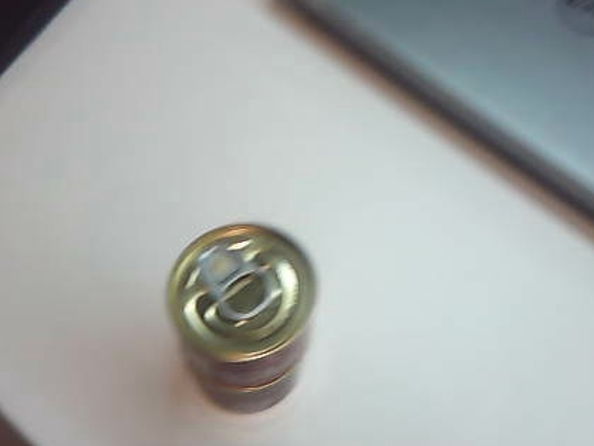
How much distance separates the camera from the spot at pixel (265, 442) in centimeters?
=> 27.7 centimeters
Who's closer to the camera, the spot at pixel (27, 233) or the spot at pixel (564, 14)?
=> the spot at pixel (27, 233)
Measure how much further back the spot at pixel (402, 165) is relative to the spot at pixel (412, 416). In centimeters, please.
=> 6.4 centimeters
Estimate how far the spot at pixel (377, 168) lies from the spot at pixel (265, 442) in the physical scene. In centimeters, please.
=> 15.3 centimeters
